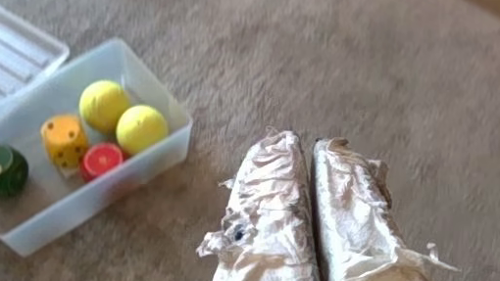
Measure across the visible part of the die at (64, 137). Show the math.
Physical size: about 7.3 cm
Opposite edges: (57, 115), (75, 170)
Size in pixels = sqrt((75 - 57)^2 + (170 - 115)^2) = 58 px
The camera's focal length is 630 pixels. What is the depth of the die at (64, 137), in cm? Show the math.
Distance from the camera = focal length * physical size / size in pixels = 630 * 7.3 / 58 = 79.3 cm
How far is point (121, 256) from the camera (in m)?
0.773
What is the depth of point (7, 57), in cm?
91.8
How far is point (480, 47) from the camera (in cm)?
95.6
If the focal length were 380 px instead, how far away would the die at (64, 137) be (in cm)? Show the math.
Distance from the camera = focal length * physical size / size in pixels = 380 * 7.3 / 58 = 47.8 cm
